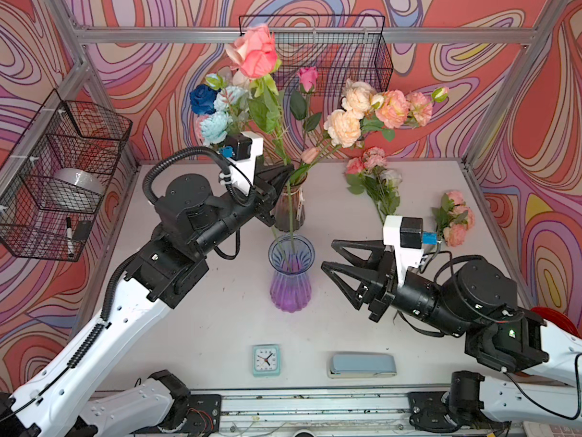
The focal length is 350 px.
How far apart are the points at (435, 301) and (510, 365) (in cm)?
11.1
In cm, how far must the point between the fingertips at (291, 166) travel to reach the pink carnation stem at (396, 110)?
26.8
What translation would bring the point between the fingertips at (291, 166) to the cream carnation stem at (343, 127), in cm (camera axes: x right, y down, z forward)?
10.6, -8.9, 12.3
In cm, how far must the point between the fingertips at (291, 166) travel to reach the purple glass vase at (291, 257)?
29.6
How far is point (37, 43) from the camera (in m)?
0.803
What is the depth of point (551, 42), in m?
0.913
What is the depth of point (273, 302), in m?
0.882
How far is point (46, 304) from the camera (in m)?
0.809
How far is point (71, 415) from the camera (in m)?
0.396
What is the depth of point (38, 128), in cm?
76.4
